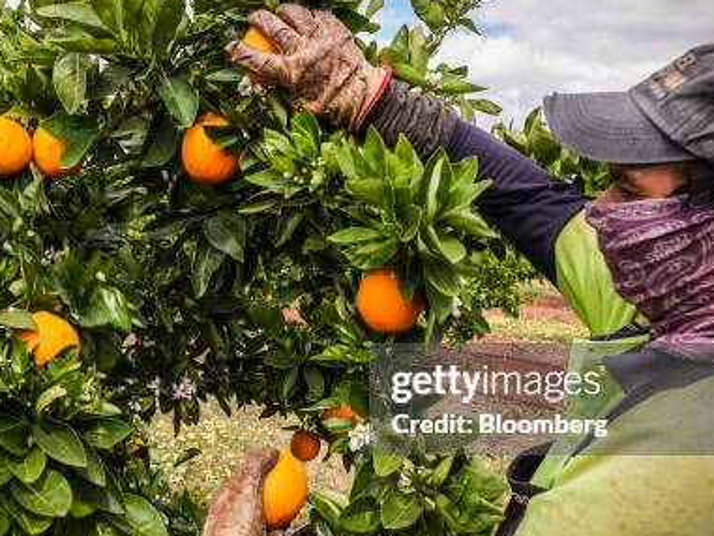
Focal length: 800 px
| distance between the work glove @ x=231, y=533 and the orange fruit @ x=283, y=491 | 8.8 cm |
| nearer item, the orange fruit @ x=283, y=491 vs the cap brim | the cap brim |
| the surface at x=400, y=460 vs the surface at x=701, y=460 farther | the surface at x=400, y=460 |
